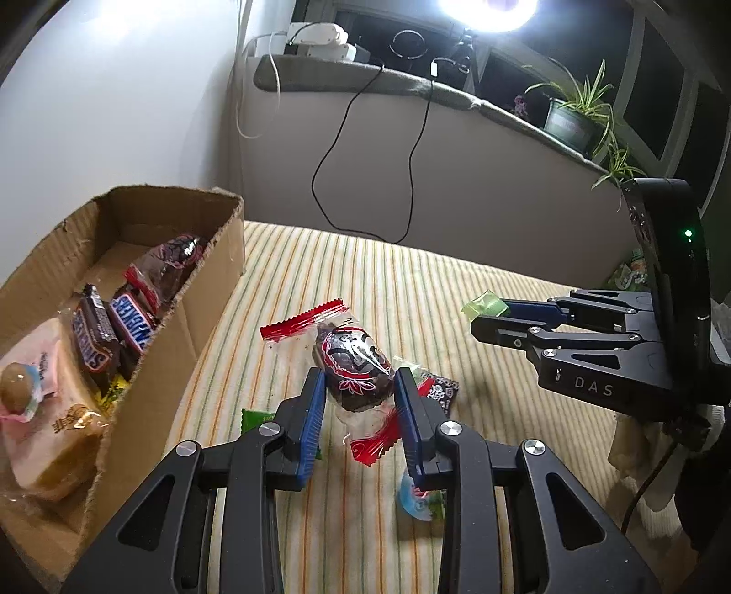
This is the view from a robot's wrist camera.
> For the cardboard box at <192, 329> and the point at <170, 203>, whose distance to the camera is larger? Tell me briefly.
It would be the point at <170, 203>.
> Say how far the dark red-patterned snack at <354, 370> is from the cardboard box at <192, 329>. Give it in metres. Tell me briefly.
Straight line: 0.091 m.
> Camera distance of the dark red-patterned snack at <354, 370> (metres)? Tell me briefly.
Somewhere near 0.120 m.
